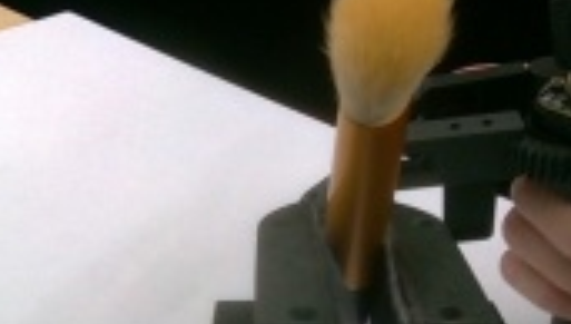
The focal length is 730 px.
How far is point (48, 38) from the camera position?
21.85 inches

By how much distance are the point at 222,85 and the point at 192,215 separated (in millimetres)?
178

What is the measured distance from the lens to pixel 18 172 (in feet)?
1.30

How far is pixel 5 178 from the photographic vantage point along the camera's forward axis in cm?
39.0

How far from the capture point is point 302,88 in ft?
3.67

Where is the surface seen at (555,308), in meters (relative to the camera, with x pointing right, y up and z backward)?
(0.098, -0.054, -0.261)

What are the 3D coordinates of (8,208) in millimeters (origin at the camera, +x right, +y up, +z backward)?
(-142, -24, -368)

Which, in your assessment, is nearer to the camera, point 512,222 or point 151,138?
point 512,222

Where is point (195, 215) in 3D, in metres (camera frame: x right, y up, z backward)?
(-0.051, -0.030, -0.404)

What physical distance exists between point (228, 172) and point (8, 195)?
133 mm

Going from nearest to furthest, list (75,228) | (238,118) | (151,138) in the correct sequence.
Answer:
(75,228)
(151,138)
(238,118)

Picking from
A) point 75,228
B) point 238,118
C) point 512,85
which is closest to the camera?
point 512,85

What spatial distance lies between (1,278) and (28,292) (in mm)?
14

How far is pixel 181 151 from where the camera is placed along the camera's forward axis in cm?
46.0

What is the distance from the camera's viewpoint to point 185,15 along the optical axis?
1.19 metres

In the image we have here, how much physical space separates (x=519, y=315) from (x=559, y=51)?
0.721 ft

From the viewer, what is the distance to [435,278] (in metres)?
0.08

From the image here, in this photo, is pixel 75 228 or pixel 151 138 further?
pixel 151 138

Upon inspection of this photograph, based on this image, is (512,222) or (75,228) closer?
(512,222)

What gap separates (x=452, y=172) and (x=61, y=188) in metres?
0.24

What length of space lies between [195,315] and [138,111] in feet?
0.65

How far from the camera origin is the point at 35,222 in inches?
14.29

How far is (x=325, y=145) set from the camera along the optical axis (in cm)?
51.8
